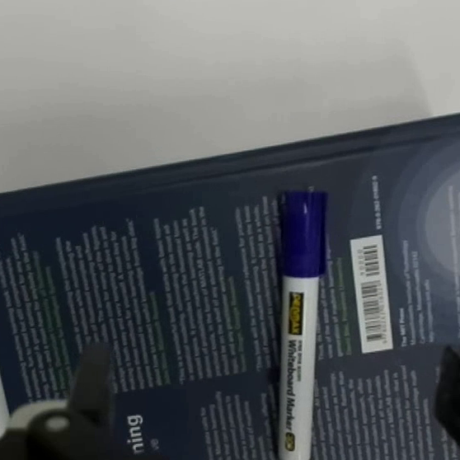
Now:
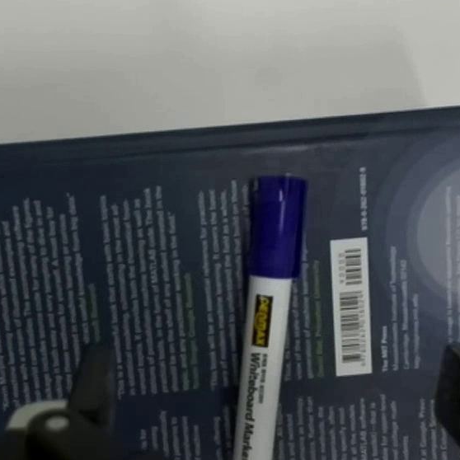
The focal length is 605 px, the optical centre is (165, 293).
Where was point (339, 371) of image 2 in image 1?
[364, 348]
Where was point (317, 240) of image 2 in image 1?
[339, 240]
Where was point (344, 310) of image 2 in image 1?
[365, 297]
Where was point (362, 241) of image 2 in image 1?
[377, 238]
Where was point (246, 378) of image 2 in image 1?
[285, 361]
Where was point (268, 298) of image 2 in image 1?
[299, 295]
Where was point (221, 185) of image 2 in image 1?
[254, 201]
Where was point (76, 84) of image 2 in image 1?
[122, 118]
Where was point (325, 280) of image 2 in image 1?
[347, 273]
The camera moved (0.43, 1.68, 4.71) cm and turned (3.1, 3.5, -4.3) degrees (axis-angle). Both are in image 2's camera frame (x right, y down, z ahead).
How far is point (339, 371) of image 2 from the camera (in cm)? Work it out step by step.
In image 1: (364, 348)
Lens distortion: small
Without the rotation = (364, 348) rotated by (-3.1, -3.5, 4.3) degrees = (319, 393)
Disparity in y = 393 - 371 = 22 px
Pixels from centre = 393 - 293 = 100 px
Depth = (focal length * move down - pixels from centre * move ahead) / disparity = (605 * 1.68 - 100 * 4.71) / 22 = (1016.4 - 471) / 22 = 545.4 / 22 = 24.8 cm
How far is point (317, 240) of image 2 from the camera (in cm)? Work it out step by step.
In image 1: (339, 240)
Lens distortion: small
Without the rotation = (339, 240) rotated by (-3.1, -3.5, 4.3) degrees = (301, 285)
Disparity in y = 285 - 240 = 45 px
Pixels from centre = 285 - 293 = -8 px
Depth = (focal length * move down - pixels from centre * move ahead) / disparity = (605 * 1.68 - (-8) * 4.71) / 45 = (1016.4 - (-37.68)) / 45 = 1054.08 / 45 = 23.4 cm
